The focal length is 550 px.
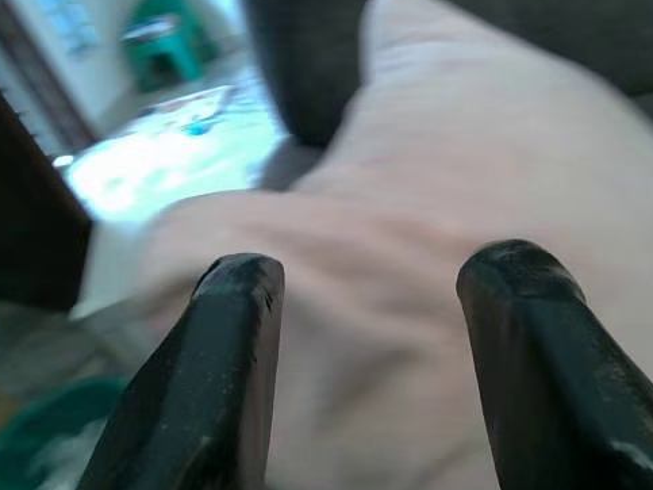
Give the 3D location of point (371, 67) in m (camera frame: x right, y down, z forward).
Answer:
(0.032, -0.126, 0.385)

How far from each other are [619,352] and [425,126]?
0.676 feet

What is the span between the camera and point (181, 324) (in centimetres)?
7.3

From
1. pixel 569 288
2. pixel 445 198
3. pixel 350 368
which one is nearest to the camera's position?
pixel 569 288

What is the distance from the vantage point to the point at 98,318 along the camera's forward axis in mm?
900

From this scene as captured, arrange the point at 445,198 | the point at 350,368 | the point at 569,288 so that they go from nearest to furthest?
1. the point at 569,288
2. the point at 350,368
3. the point at 445,198

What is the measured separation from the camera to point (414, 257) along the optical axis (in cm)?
17.2

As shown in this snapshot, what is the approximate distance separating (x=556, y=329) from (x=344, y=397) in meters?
0.10

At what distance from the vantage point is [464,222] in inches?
7.43

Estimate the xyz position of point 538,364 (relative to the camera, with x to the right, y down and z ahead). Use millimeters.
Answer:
(26, 15, 67)

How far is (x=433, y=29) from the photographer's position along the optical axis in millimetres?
387

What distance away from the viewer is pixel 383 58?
378 millimetres

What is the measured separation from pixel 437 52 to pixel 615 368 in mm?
325

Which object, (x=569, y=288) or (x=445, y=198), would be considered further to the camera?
(x=445, y=198)

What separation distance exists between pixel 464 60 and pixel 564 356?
0.990 feet

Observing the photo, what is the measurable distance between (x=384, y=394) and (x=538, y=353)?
0.09m

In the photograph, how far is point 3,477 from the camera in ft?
2.79

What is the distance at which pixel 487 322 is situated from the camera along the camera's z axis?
89mm

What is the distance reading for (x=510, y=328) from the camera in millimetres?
76

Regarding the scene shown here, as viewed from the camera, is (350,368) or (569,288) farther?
(350,368)

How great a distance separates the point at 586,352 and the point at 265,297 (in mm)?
46

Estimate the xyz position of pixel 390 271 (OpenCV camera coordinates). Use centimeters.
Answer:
(2.0, 0.8, 16.9)
